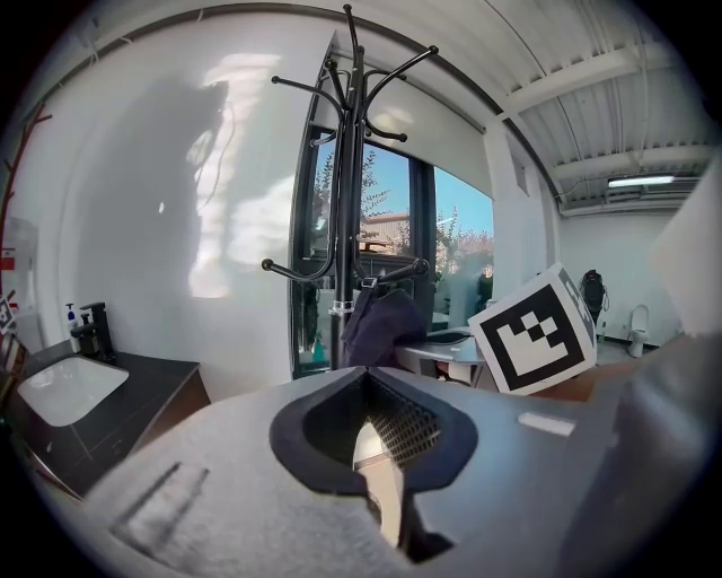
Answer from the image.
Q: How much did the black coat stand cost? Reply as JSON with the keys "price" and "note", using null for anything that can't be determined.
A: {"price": null, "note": "The photo doesn't show what the coat stand cost."}
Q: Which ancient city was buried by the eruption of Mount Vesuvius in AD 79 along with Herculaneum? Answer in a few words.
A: The Roman city of Pompeii
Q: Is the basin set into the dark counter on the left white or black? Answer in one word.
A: White
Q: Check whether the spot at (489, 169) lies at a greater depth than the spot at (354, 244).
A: Yes
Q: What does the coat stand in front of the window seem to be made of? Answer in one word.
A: Metal
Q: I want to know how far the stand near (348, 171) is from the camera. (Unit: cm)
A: 26 centimeters
